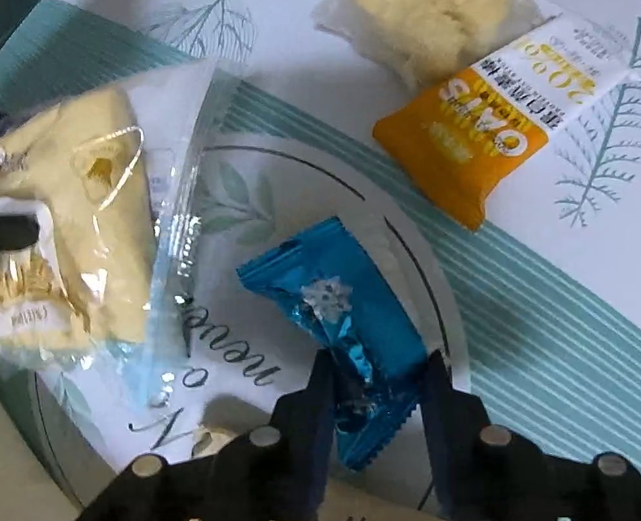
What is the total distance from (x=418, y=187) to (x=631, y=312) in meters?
0.10

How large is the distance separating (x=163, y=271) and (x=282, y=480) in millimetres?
91

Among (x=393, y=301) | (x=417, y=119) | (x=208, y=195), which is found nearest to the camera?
(x=393, y=301)

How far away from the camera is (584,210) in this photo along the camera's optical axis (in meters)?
0.13

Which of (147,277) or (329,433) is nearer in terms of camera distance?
(329,433)

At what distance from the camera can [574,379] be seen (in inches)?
4.61

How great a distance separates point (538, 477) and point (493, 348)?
72 mm

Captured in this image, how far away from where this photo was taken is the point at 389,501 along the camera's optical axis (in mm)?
120

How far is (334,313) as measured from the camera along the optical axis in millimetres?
109

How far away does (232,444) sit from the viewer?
7.6 centimetres

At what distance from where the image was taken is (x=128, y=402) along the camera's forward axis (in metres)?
0.14

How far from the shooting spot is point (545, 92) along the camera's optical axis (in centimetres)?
12.2

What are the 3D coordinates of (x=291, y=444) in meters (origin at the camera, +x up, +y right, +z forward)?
(-0.039, -0.007, 0.078)

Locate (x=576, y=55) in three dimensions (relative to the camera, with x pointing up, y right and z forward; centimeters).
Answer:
(8.8, 10.4, 12.3)

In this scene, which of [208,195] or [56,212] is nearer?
[56,212]

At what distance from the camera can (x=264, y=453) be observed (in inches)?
2.90

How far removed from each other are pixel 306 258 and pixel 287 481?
0.06 metres

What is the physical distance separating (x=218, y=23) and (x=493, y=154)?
0.16 meters

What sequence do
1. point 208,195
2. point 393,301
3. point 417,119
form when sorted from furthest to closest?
point 208,195 > point 417,119 > point 393,301

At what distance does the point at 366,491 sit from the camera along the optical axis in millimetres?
122

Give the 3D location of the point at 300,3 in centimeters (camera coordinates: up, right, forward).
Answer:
(13.2, -1.5, 17.3)

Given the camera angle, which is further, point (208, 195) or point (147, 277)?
point (208, 195)

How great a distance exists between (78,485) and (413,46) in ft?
0.79
